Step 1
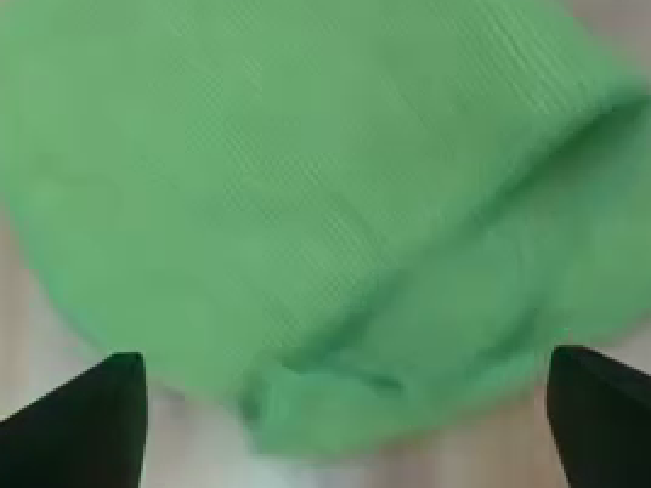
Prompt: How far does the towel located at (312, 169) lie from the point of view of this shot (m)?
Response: 0.207

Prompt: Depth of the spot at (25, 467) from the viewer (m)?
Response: 0.069

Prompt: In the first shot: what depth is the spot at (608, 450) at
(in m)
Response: 0.092

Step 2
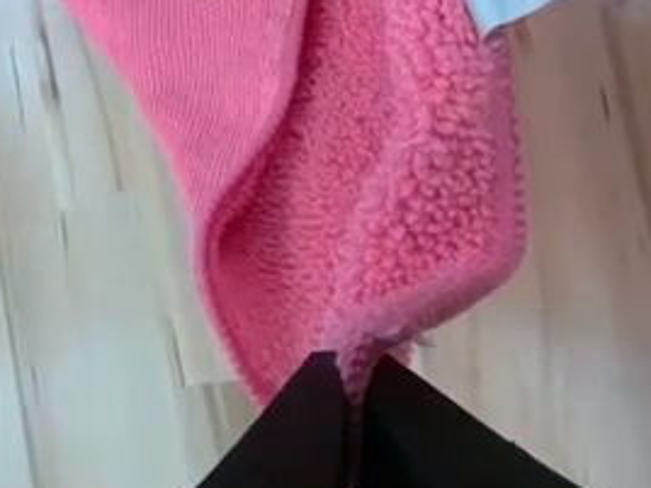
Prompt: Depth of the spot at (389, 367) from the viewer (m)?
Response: 0.098

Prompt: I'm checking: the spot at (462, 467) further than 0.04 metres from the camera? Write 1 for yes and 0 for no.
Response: 1

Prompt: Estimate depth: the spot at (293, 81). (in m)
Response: 0.169

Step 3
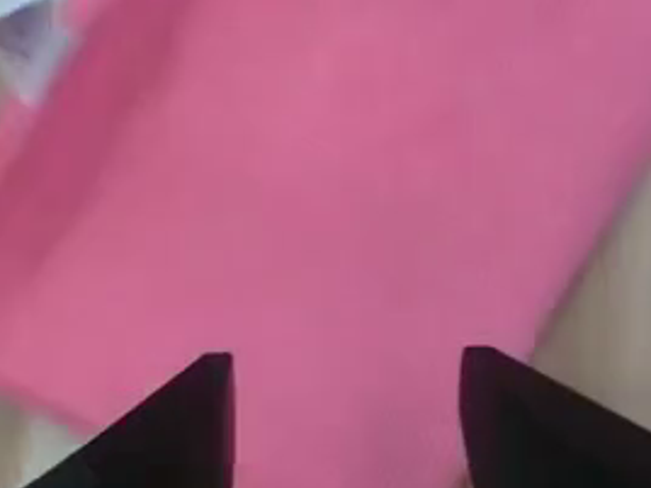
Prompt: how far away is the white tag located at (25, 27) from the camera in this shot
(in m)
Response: 0.203

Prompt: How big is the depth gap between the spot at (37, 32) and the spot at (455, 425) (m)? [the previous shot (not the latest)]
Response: 0.186

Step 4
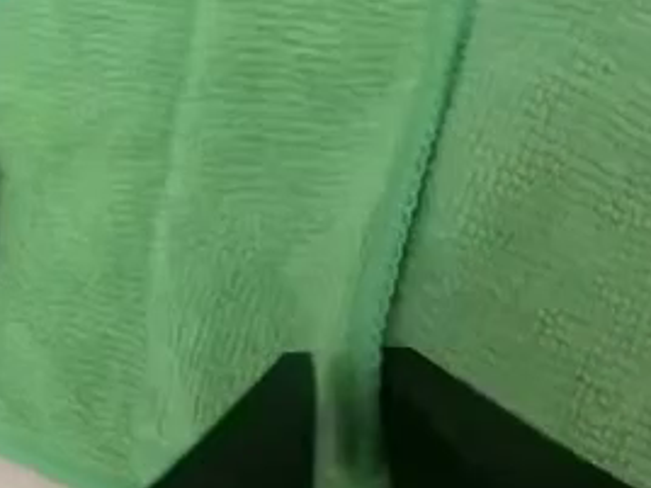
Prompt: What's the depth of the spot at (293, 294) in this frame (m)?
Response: 0.124

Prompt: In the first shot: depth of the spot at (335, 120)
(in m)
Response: 0.206

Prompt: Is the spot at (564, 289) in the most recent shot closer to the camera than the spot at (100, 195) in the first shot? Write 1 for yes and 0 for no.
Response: 1

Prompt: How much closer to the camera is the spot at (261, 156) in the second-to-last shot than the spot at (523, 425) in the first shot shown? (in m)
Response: 0.031

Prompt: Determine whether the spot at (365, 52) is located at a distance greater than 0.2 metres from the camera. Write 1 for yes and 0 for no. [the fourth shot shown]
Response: 0

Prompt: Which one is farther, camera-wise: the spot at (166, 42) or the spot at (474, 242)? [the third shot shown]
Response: spot at (166, 42)

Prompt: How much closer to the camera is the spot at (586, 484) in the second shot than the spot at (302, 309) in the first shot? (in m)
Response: 0.045

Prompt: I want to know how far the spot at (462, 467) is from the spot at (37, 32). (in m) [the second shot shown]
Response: 0.244

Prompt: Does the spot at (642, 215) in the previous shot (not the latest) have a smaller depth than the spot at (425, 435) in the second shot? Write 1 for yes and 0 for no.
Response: 0

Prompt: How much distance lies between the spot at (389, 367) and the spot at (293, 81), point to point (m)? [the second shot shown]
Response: 0.088

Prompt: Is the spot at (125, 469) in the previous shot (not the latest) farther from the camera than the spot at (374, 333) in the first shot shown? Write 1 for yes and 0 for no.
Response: 0

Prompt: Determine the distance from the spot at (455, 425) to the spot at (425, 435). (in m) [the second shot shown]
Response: 0.004

